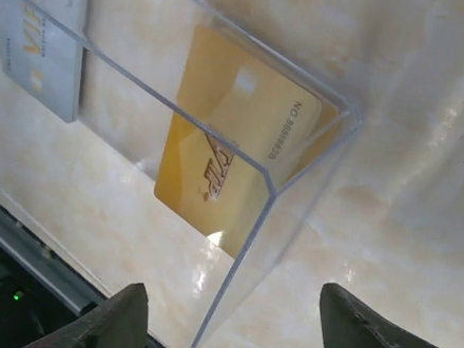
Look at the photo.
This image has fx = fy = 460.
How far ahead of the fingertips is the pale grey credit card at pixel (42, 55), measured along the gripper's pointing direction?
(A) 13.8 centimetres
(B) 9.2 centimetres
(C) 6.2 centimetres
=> A
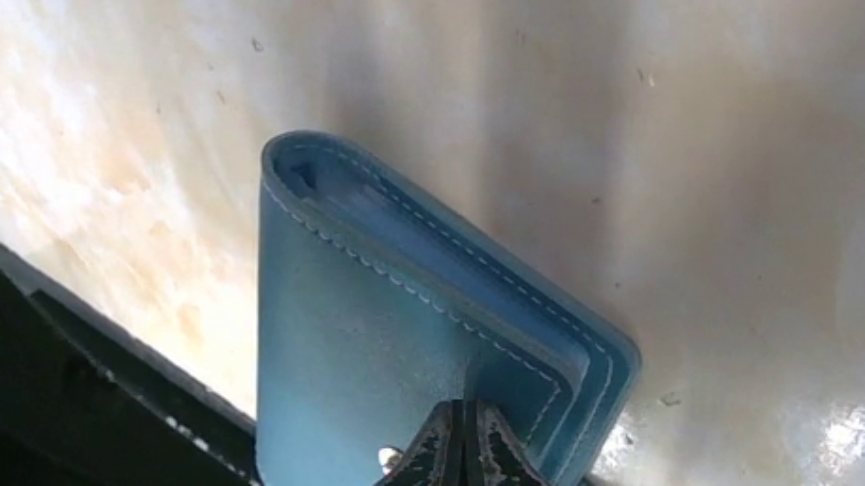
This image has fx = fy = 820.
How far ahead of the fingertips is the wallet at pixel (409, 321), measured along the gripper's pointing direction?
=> 1.1 centimetres
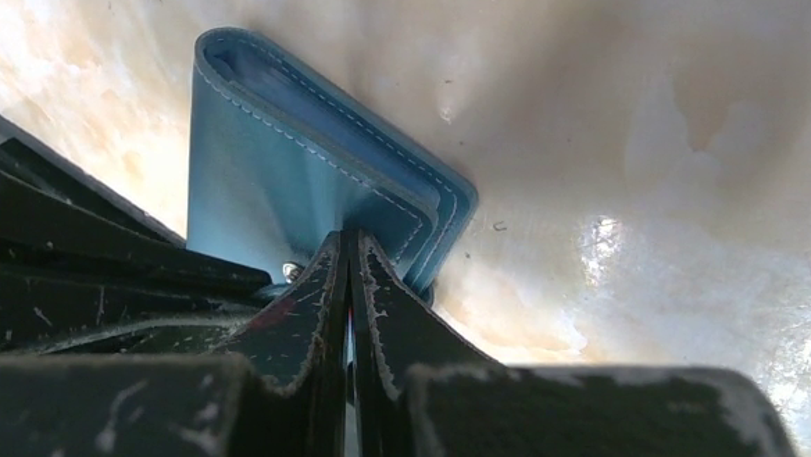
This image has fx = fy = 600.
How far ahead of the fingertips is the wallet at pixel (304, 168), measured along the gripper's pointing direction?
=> 1.2 centimetres
